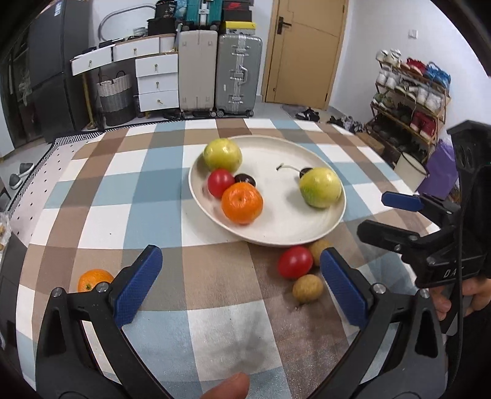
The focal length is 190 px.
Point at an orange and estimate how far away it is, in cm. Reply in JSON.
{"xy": [241, 200], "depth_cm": 20.1}
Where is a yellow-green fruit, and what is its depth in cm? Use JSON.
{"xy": [222, 153], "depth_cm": 24.1}
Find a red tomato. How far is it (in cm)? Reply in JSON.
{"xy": [295, 262], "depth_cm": 16.3}
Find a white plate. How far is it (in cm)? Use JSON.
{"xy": [287, 222], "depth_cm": 22.8}
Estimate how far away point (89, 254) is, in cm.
16.5
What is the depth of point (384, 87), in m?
1.111
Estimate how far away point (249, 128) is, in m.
0.416
